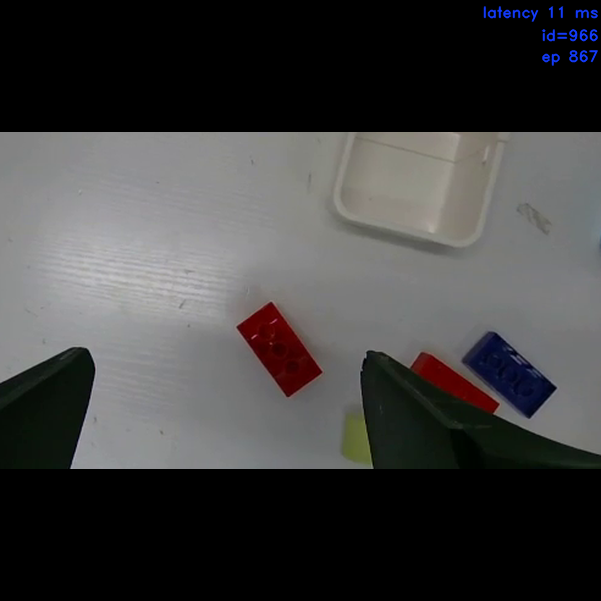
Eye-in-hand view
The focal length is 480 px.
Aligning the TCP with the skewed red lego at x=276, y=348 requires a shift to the right.
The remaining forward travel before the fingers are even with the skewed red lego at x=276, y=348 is 11.5 cm.
